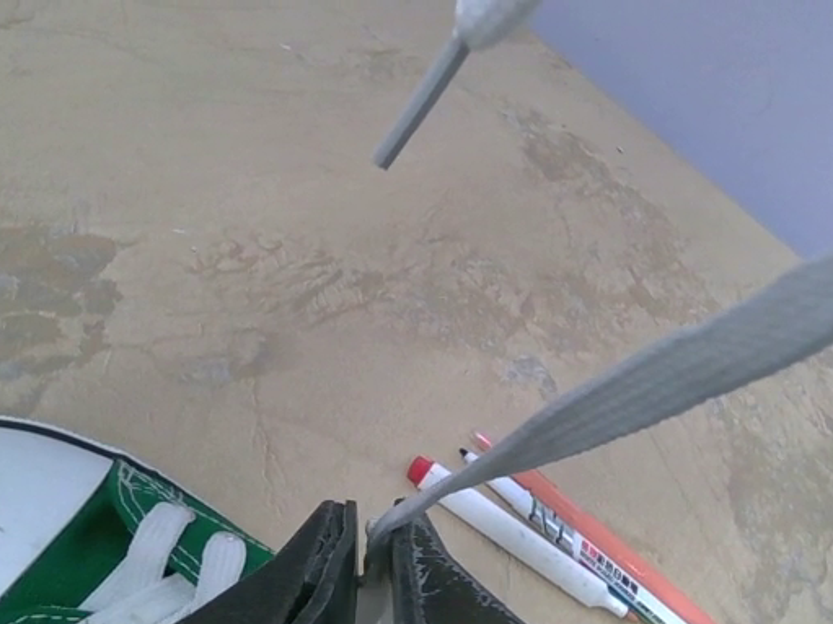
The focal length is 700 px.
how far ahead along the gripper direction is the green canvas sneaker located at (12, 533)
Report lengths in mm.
15 millimeters along the approach axis.

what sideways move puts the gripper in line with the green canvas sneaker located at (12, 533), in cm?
9.6 centimeters to the left or so.

